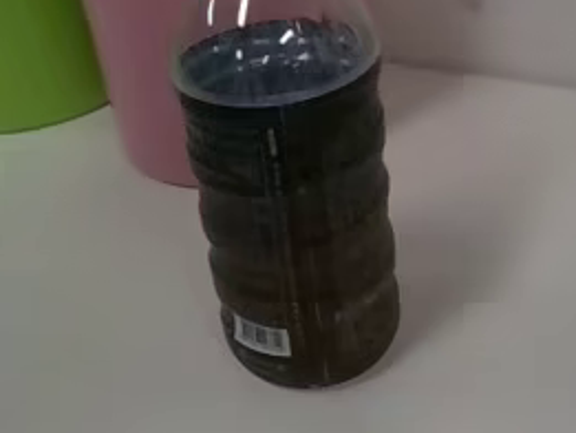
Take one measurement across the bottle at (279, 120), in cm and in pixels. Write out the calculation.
Physical size ≈ 6.3 cm
Edges: (186, 128), (380, 112)
Size in pixels = √((380 - 186)² + (128 - 112)²) = 195 px
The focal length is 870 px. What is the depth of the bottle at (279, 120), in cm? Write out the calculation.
Depth = focal length · physical size / size in pixels = 870 · 6.3 / 195 = 28.1 cm
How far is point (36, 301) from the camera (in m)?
0.387
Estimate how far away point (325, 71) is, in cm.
26.3
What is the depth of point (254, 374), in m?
0.327
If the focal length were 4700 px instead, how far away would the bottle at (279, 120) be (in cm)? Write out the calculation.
Depth = focal length · physical size / size in pixels = 4700 · 6.3 / 195 = 151.8 cm
